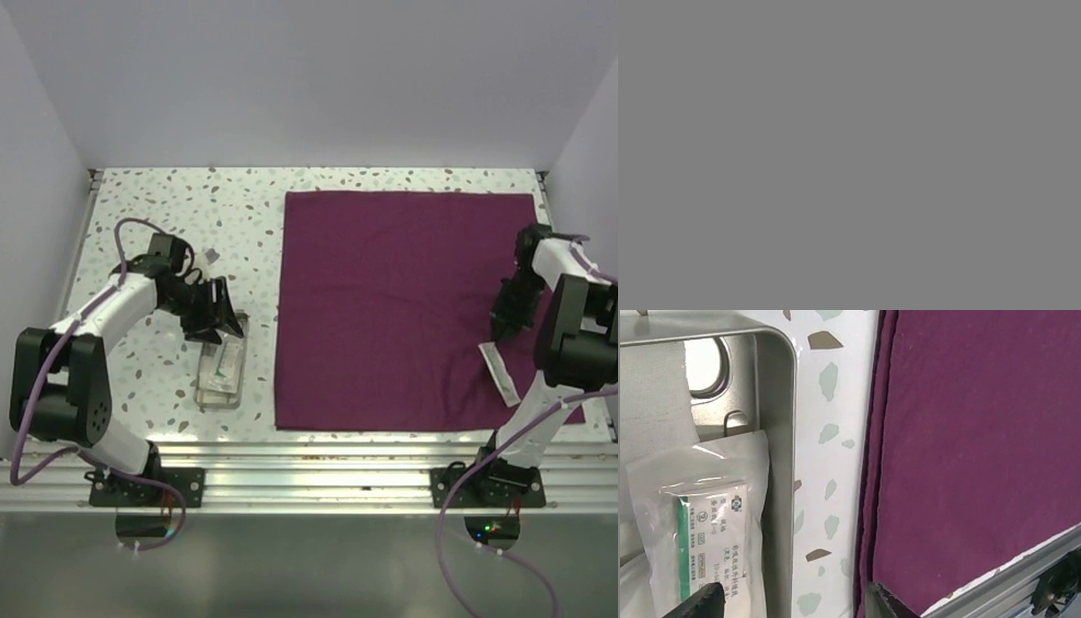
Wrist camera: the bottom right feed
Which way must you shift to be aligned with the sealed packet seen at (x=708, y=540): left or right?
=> Left
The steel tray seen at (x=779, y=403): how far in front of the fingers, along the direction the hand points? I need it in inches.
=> 2.3 in
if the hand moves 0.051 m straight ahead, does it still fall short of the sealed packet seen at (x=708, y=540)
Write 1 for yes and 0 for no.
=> 0
